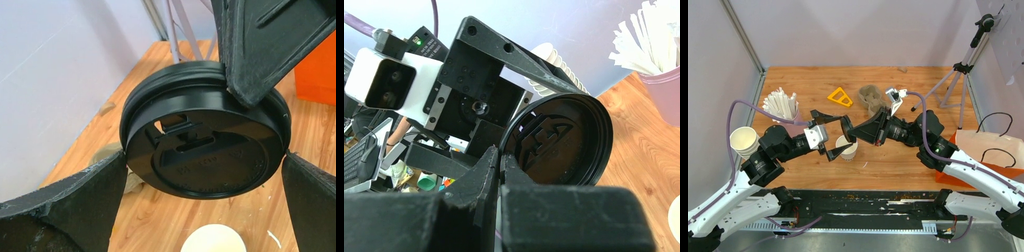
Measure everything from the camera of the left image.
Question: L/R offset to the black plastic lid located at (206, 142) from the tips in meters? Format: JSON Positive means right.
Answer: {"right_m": 0.001}

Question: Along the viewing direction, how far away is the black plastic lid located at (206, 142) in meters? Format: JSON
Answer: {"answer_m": 0.132}

